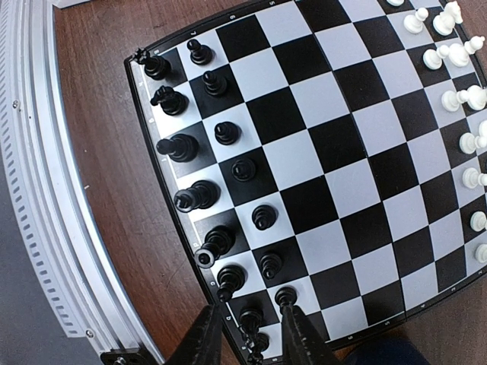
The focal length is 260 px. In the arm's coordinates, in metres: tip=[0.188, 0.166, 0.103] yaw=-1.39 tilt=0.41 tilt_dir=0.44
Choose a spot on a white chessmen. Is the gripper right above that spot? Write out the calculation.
White chessmen: at (413, 22)
Spot straight below the gripper: (262, 267)
Gap right in the picture ≈ 0.118 m
Gap up in the picture ≈ 0.168 m
Picture right, in the arm's axes = (cos(yaw), sin(yaw)) = (cos(-1.39), sin(-1.39)) = (0.180, -0.984)
Picture up, in the arm's axes = (-sin(yaw), cos(yaw)) = (0.984, 0.180)
Move = gap right × picture right + gap up × picture up = 0.118 × (0.180, -0.984) + 0.168 × (0.984, 0.180) = (0.187, -0.086) m
Goal = tip + move = (0.188, 0.166) + (0.187, -0.086) = (0.375, 0.080) m
Distance to move = √(0.187² + (-0.086)²) = 0.206 m
Lined up (within 0.02 m)? 0.206 ≥ 0.02, so no
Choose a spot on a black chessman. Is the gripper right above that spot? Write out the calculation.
Black chessman: at (181, 147)
Spot straight below the gripper: (262, 267)
Gap right in the picture ≈ -0.051 m
Gap up in the picture ≈ 0.075 m
Picture right, in the arm's axes = (cos(yaw), sin(yaw)) = (cos(-1.39), sin(-1.39)) = (0.180, -0.984)
Picture up, in the arm's axes = (-sin(yaw), cos(yaw)) = (0.984, 0.180)
Move = gap right × picture right + gap up × picture up = -0.051 × (0.180, -0.984) + 0.075 × (0.984, 0.180) = (0.065, 0.064) m
Goal = tip + move = (0.188, 0.166) + (0.065, 0.064) = (0.253, 0.230) m
Distance to move = √(0.065² + 0.064²) = 0.091 m
Lined up (within 0.02 m)? 0.091 ≥ 0.02, so no
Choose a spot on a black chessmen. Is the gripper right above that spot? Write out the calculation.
Black chessmen: at (173, 103)
Spot straight below the gripper: (262, 267)
Gap right in the picture ≈ -0.056 m
Gap up in the picture ≈ 0.106 m
Picture right, in the arm's axes = (cos(yaw), sin(yaw)) = (cos(-1.39), sin(-1.39)) = (0.180, -0.984)
Picture up, in the arm's axes = (-sin(yaw), cos(yaw)) = (0.984, 0.180)
Move = gap right × picture right + gap up × picture up = -0.056 × (0.180, -0.984) + 0.106 × (0.984, 0.180) = (0.094, 0.074) m
Goal = tip + move = (0.188, 0.166) + (0.094, 0.074) = (0.282, 0.240) m
Distance to move = √(0.094² + 0.074²) = 0.120 m
Lined up (within 0.02 m)? 0.120 ≥ 0.02, so no
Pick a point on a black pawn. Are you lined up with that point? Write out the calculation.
Black pawn: at (202, 55)
Spot straight below the gripper: (262, 267)
Gap right in the picture ≈ -0.037 m
Gap up in the picture ≈ 0.140 m
Picture right, in the arm's axes = (cos(yaw), sin(yaw)) = (cos(-1.39), sin(-1.39)) = (0.180, -0.984)
Picture up, in the arm's axes = (-sin(yaw), cos(yaw)) = (0.984, 0.180)
Move = gap right × picture right + gap up × picture up = -0.037 × (0.180, -0.984) + 0.140 × (0.984, 0.180) = (0.131, 0.062) m
Goal = tip + move = (0.188, 0.166) + (0.131, 0.062) = (0.319, 0.228) m
Distance to move = √(0.131² + 0.062²) = 0.145 m
Lined up (within 0.02 m)? 0.145 ≥ 0.02, so no
